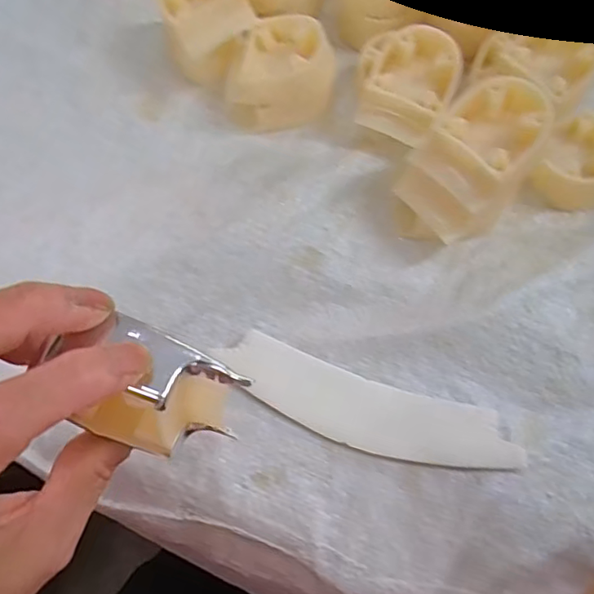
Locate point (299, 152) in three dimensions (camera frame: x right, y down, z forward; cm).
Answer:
(0.1, -8.6, 33.5)

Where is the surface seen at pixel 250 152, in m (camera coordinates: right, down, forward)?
(-0.028, -0.087, 0.337)

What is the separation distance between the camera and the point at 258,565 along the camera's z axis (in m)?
0.280

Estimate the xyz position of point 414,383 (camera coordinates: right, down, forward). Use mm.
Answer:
(60, 44, 288)

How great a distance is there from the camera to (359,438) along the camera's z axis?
27.5 cm

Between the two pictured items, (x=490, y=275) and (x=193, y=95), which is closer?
(x=490, y=275)

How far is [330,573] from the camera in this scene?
0.259 m

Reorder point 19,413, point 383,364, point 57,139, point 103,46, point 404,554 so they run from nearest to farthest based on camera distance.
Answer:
point 19,413 → point 404,554 → point 383,364 → point 57,139 → point 103,46

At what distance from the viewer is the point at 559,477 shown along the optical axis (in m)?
0.268

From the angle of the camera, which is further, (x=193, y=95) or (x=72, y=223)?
(x=193, y=95)

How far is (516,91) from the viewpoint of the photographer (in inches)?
10.66

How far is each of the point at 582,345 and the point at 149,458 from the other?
0.226 meters

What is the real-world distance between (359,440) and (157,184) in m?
0.182

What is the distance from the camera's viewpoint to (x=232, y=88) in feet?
1.091

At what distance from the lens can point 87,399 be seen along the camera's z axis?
149 mm

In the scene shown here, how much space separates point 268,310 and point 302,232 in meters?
0.047

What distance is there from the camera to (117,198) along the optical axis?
1.050 feet

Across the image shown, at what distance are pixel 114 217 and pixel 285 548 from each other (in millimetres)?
195

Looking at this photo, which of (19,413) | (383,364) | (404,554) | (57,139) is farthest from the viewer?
(57,139)

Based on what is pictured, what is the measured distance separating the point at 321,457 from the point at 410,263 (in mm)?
115

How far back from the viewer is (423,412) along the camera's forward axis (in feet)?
0.901

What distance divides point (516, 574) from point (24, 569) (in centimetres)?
20.5

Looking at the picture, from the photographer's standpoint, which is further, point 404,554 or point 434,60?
point 434,60
